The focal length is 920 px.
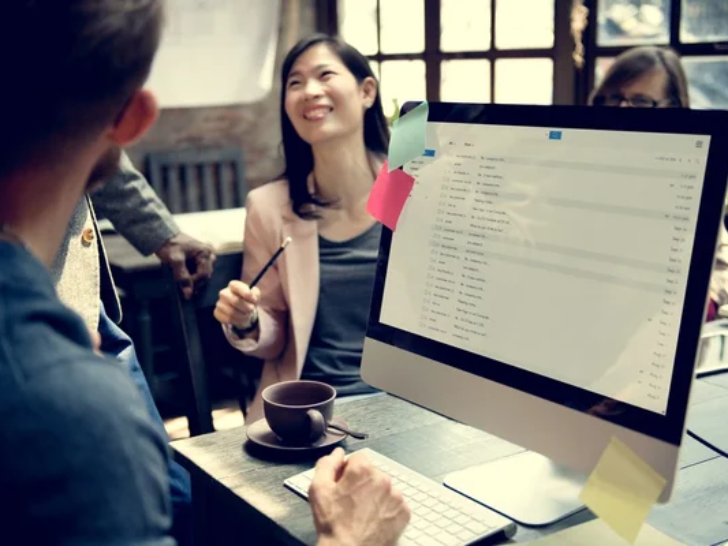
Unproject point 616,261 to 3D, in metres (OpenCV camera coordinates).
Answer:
(0.26, -0.01, 0.96)

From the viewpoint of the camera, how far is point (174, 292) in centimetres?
173

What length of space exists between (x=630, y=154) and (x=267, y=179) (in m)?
3.97

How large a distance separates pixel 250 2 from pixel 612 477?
165 inches

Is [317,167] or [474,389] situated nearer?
[474,389]

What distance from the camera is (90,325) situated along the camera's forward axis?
4.61 ft

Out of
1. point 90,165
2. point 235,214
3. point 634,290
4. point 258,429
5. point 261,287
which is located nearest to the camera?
point 90,165

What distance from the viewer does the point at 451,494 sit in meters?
1.06

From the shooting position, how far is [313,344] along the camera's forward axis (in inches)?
77.9

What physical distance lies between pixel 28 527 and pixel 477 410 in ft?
2.04

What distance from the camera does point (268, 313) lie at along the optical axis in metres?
1.98

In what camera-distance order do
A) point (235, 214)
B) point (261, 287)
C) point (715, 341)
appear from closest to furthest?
point (715, 341)
point (261, 287)
point (235, 214)

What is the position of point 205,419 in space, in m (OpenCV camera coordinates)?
(-0.30, 0.28, 1.76)

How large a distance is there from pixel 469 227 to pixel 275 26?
394 centimetres

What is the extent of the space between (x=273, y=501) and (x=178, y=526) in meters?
0.33

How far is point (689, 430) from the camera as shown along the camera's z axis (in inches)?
49.5

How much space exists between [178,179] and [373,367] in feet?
11.7

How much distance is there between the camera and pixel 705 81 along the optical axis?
9.50ft

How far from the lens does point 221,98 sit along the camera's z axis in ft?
15.4

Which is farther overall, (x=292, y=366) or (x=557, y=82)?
(x=557, y=82)

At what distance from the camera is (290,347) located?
6.43ft

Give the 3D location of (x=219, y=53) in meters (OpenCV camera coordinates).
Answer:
(-0.73, -1.11, 4.69)

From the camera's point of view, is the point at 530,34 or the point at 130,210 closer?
the point at 130,210
